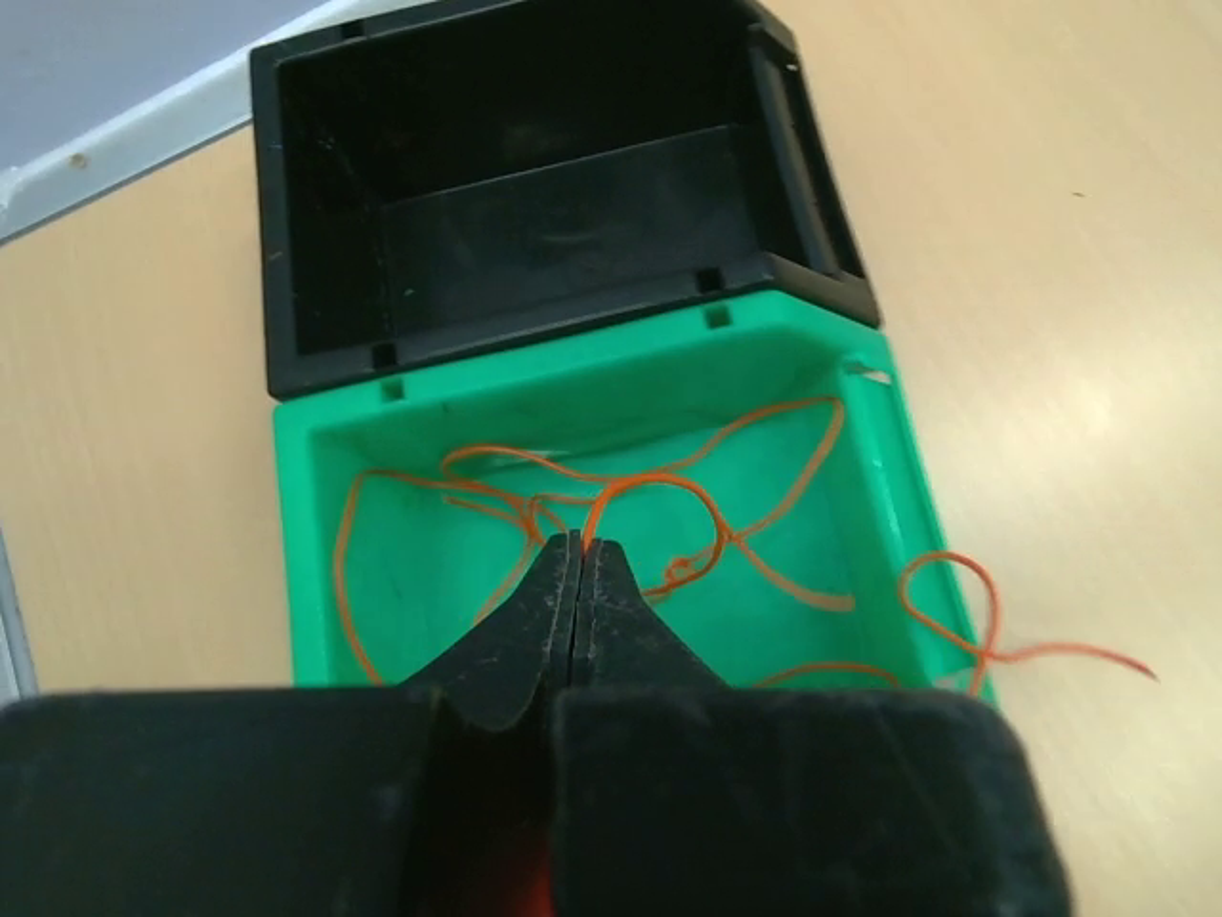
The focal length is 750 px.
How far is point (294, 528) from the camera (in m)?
0.20
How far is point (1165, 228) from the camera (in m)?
0.27
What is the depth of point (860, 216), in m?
0.28
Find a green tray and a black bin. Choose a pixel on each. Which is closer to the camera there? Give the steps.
Green tray: pixel (617, 400), depth ~ 22.2 cm
Black bin: pixel (489, 176), depth ~ 29.5 cm
Depths: 22.2 < 29.5
Answer: green tray
